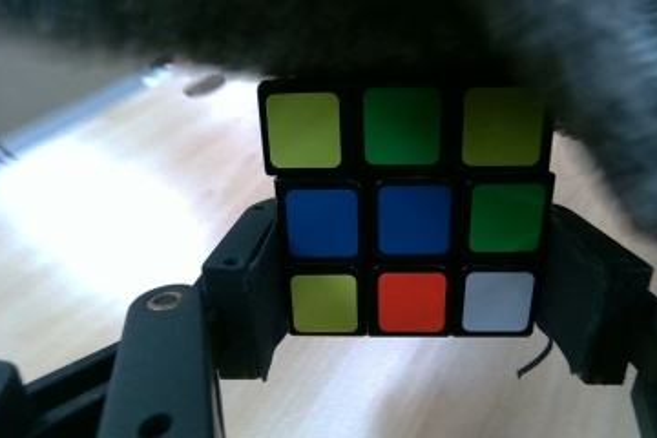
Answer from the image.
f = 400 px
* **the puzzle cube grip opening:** 5.7cm
